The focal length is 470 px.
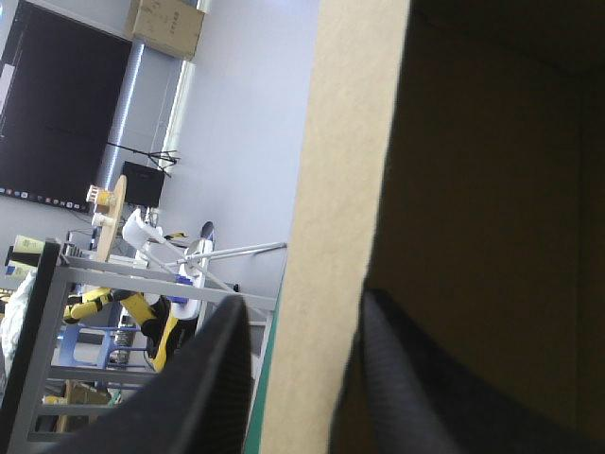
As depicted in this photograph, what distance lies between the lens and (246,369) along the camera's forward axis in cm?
11.0

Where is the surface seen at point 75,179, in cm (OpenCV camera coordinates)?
(-190.4, -20.8, 401.3)

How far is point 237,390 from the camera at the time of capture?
100 mm

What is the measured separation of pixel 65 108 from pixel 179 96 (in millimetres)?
1013

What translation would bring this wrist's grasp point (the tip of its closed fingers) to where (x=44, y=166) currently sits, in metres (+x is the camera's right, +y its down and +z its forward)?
(-2.114, -0.338, 3.808)

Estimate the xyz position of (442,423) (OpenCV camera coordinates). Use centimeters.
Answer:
(1.9, 3.0, 6.4)

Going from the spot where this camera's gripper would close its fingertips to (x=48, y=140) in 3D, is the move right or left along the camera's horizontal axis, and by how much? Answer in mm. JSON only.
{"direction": "left", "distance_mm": 2099}

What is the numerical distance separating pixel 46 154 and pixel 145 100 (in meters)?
1.00

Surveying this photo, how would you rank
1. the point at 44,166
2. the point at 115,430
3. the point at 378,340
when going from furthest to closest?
1. the point at 44,166
2. the point at 378,340
3. the point at 115,430

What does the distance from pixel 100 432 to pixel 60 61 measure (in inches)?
183.74

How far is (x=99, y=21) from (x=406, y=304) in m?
4.78

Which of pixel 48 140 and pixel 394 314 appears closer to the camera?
pixel 394 314

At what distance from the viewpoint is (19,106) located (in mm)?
3904

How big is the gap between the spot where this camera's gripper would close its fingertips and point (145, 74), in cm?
477.7

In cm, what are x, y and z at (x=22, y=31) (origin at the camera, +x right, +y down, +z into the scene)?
(-232.5, -144.8, 397.2)

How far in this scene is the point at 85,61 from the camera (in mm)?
4162

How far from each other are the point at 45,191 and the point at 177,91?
4.958 feet

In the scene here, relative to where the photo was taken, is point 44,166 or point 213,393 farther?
point 44,166

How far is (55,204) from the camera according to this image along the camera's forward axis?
3.94 meters

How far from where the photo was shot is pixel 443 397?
0.07 m

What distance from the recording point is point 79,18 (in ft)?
13.75

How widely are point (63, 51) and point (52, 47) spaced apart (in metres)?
0.09

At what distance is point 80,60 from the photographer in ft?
13.60

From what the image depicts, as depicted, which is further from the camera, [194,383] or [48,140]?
[48,140]

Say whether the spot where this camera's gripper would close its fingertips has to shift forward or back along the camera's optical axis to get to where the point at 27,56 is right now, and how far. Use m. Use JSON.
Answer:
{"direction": "forward", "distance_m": 3.850}

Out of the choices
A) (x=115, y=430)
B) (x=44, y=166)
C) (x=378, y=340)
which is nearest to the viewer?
(x=115, y=430)

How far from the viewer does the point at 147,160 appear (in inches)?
172.91
